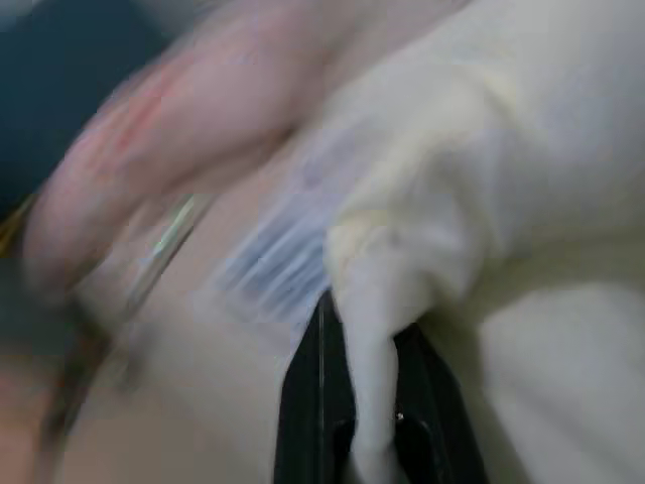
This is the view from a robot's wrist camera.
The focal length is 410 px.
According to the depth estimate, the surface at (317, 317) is 7.3 cm from the camera.
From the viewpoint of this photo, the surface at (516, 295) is 8.7 cm away.
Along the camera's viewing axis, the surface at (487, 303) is 8.5 cm out.
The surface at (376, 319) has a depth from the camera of 7.4 cm.
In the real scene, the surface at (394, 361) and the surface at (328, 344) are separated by 1.3 cm, point to point.
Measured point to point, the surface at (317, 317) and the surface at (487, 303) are 3.7 cm apart.
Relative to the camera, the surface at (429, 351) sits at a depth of 7.7 cm.
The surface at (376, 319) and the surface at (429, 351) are 1.3 cm apart.
